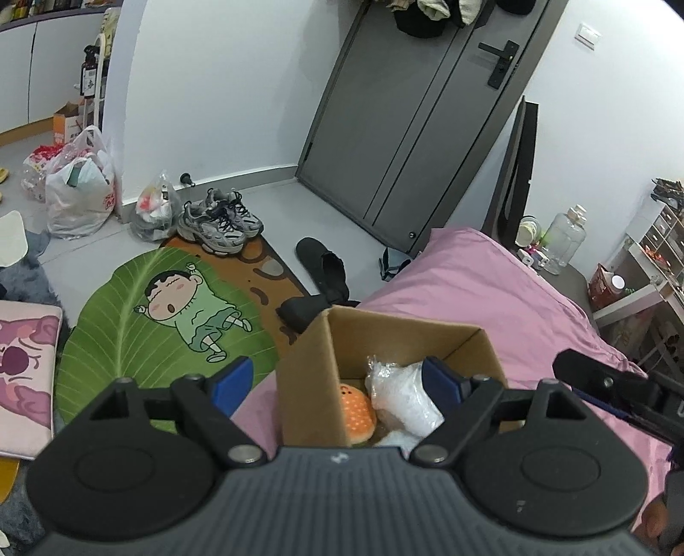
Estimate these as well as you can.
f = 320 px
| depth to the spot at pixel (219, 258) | 39.2 inches |
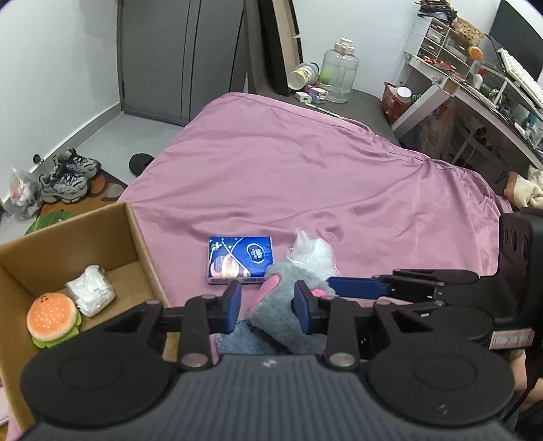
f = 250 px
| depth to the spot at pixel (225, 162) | 15.2 inches |
